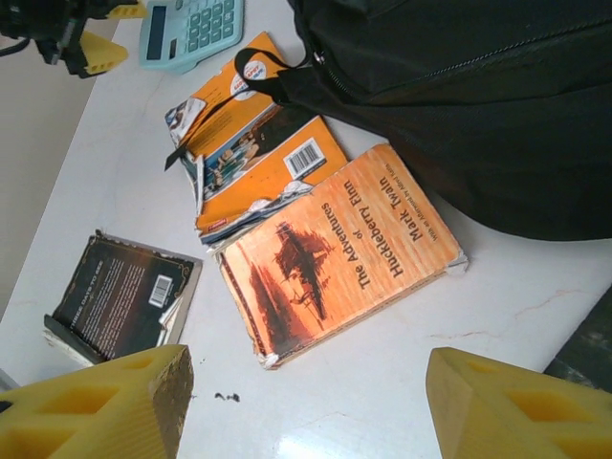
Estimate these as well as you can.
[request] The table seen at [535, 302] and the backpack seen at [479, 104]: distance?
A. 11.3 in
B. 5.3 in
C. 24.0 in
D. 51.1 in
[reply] B
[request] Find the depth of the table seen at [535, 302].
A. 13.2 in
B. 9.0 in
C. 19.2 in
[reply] B
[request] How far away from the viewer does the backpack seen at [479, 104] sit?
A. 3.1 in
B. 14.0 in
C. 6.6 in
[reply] C
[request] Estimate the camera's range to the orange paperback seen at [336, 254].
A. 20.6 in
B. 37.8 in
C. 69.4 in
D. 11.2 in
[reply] D
